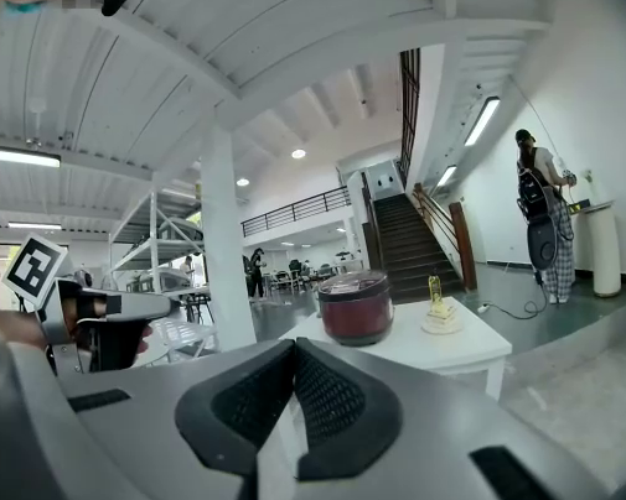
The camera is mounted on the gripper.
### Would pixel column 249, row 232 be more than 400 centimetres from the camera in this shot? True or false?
true

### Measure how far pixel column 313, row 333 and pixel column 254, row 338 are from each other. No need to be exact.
about 103 centimetres

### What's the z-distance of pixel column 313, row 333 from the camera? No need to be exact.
about 79 centimetres

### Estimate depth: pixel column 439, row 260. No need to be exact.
about 305 centimetres

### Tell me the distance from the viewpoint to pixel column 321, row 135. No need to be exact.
about 737 centimetres

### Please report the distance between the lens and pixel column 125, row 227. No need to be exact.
about 158 centimetres

